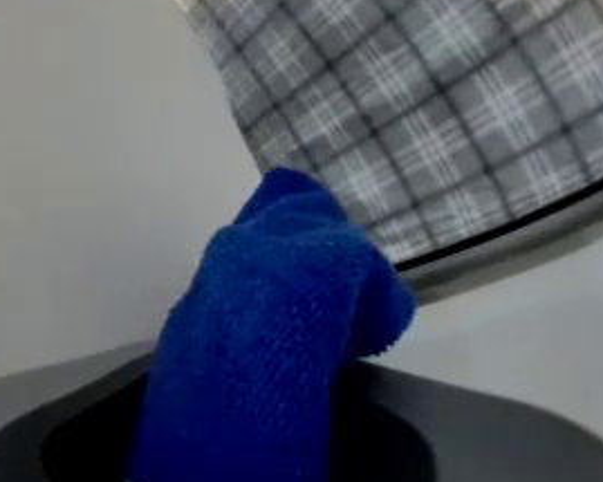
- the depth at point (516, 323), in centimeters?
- Roughly 26.7 centimeters
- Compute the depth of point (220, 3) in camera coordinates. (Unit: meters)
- Roughly 0.304 meters
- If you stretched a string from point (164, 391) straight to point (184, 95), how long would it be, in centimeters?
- Roughly 14.9 centimeters
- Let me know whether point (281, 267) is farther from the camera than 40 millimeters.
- Yes
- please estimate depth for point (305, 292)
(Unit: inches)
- Roughly 3.0 inches
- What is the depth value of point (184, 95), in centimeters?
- Roughly 16.4 centimeters
